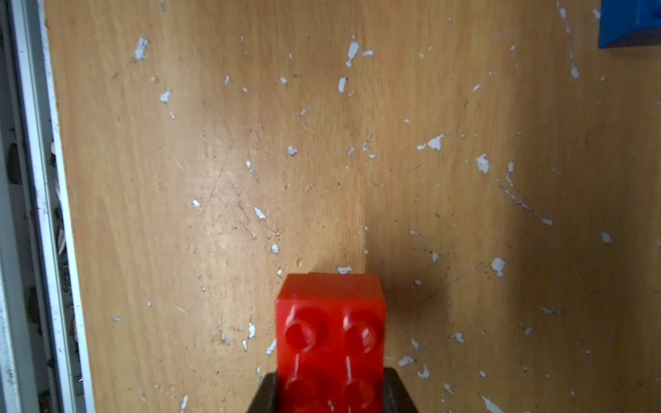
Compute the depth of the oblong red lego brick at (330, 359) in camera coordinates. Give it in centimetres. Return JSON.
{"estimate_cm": 7.8}
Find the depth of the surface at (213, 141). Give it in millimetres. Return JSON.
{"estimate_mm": 157}
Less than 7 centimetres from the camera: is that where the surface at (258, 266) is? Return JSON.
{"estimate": false}
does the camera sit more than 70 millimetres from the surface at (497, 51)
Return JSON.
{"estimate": true}
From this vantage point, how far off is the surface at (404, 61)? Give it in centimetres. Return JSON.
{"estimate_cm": 15.0}
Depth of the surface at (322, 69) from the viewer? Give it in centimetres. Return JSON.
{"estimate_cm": 15.2}
